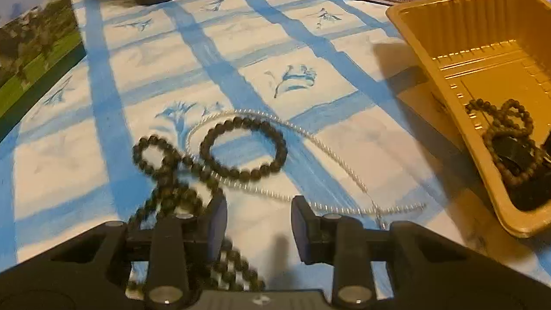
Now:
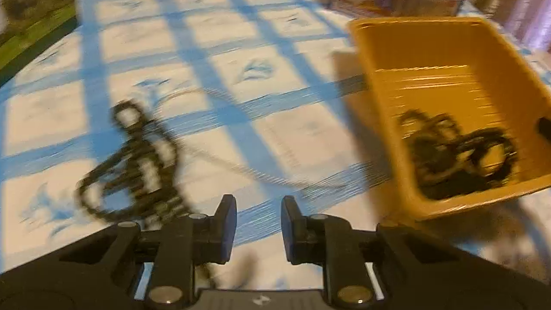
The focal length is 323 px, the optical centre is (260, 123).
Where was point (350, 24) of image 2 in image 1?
[390, 11]
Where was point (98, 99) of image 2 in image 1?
[116, 138]
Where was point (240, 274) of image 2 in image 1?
out of view
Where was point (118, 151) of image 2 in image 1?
[149, 202]
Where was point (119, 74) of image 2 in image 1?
[137, 104]
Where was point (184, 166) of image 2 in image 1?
[230, 210]
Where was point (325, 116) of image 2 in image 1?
[383, 122]
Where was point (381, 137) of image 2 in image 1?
[448, 138]
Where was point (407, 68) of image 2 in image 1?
[456, 53]
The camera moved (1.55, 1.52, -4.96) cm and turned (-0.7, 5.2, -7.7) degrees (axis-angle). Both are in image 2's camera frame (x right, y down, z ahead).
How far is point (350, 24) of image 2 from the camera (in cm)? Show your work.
In image 1: (390, 11)
Lens distortion: too large to triangulate
Depth: about 36.7 cm
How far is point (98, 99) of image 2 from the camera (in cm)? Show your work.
In image 1: (116, 138)
Lens distortion: too large to triangulate
Depth: about 28.6 cm
